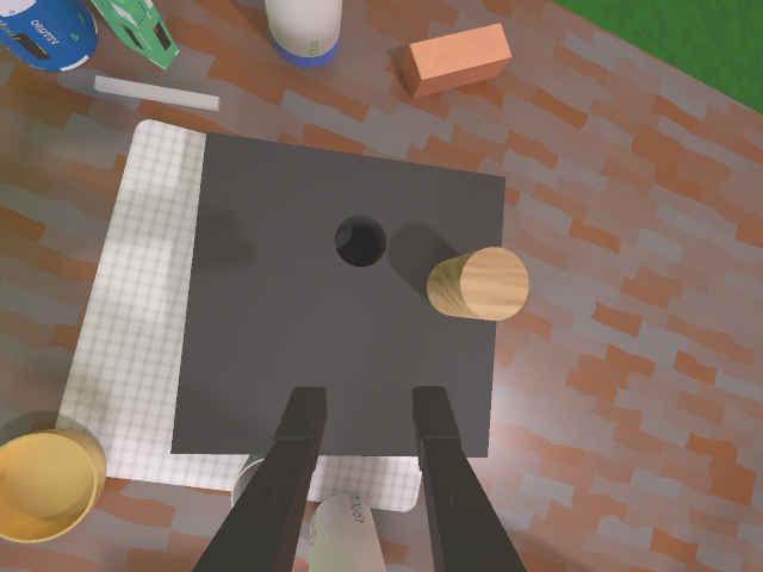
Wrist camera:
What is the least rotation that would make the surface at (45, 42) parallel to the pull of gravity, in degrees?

0

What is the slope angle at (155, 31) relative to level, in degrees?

90

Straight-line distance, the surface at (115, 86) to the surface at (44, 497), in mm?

324

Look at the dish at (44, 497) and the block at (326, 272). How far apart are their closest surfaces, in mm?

72

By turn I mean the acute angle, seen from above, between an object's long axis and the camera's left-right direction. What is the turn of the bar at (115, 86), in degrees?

5

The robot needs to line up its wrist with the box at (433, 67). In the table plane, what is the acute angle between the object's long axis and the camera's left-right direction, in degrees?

20

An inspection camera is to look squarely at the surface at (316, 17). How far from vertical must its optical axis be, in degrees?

90

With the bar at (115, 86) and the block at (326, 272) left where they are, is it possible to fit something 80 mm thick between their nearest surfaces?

no

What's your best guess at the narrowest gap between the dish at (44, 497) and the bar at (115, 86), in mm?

267

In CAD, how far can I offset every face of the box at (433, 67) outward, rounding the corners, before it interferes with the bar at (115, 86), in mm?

167

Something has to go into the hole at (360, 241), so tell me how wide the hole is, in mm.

36

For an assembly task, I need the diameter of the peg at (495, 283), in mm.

41

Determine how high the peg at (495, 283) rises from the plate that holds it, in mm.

62

